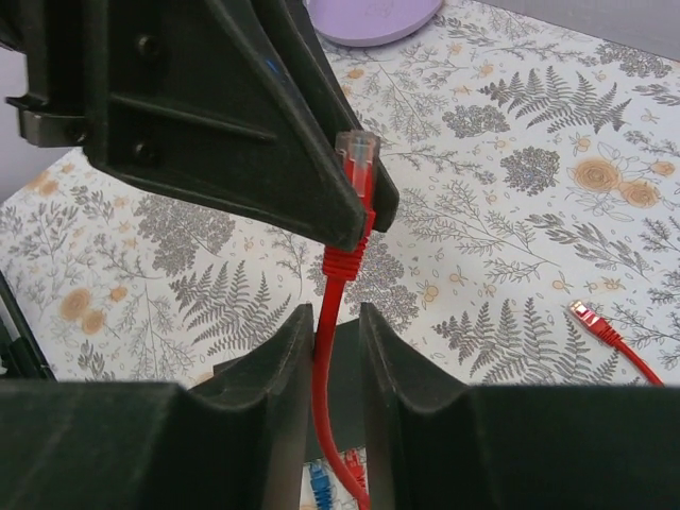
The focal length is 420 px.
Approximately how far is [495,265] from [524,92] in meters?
0.227

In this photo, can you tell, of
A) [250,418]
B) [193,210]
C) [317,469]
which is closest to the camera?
[250,418]

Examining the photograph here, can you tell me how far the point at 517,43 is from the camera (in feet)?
1.698

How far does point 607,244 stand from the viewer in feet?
1.215

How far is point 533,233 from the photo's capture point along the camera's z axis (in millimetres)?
391

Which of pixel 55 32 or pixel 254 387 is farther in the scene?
pixel 55 32

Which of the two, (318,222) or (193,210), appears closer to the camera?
(318,222)

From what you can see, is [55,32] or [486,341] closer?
[55,32]

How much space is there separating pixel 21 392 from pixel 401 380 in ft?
0.202

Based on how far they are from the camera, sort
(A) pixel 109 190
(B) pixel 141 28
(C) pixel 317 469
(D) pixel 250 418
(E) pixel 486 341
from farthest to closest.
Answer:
(A) pixel 109 190 > (E) pixel 486 341 > (C) pixel 317 469 > (B) pixel 141 28 > (D) pixel 250 418

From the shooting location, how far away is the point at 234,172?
122 mm

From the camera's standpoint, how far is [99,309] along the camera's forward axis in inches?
18.26

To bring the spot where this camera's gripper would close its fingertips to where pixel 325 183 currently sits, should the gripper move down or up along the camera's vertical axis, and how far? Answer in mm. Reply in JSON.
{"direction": "up", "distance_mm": 40}

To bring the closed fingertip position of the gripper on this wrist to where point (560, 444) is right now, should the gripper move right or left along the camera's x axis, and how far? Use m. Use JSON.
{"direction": "right", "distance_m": 0.018}

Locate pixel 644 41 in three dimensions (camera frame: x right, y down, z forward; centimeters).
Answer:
(35.8, -25.6, 48.7)

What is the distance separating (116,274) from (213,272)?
12.6 centimetres

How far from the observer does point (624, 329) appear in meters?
0.334

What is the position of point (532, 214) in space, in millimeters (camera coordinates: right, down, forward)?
(186, -44, 401)

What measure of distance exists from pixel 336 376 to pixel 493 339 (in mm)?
137

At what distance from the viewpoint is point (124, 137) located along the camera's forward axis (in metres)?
0.122

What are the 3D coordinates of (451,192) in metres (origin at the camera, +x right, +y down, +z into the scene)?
(0.115, -0.069, 0.433)

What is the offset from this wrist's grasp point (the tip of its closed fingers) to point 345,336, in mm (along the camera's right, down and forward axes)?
(6, 46, 209)

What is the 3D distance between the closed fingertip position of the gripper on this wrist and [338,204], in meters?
0.049

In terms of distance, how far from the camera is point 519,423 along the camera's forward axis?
0.033m

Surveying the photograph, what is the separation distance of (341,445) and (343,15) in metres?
0.585

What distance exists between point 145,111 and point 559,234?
0.372 meters

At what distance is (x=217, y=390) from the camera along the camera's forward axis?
0.244 ft
